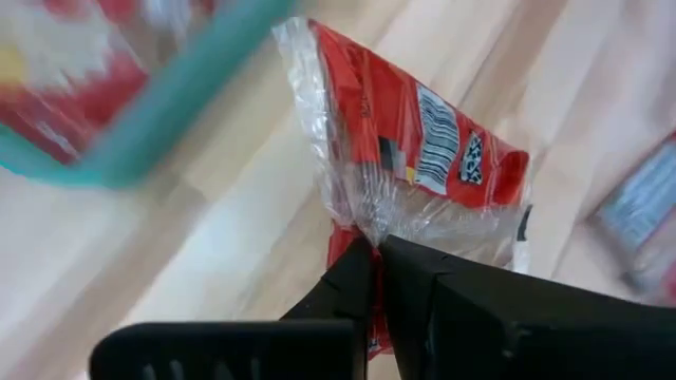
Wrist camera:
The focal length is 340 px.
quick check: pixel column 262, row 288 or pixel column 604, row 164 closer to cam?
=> Pixel column 262, row 288 is in front.
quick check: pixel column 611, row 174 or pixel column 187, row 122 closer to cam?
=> Pixel column 187, row 122 is in front.
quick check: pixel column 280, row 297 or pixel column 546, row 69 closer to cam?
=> Pixel column 280, row 297 is in front.
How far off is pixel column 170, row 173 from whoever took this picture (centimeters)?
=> Roughly 21.1cm.
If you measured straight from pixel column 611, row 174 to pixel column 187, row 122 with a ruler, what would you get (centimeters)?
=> Somewhere around 31.9cm.
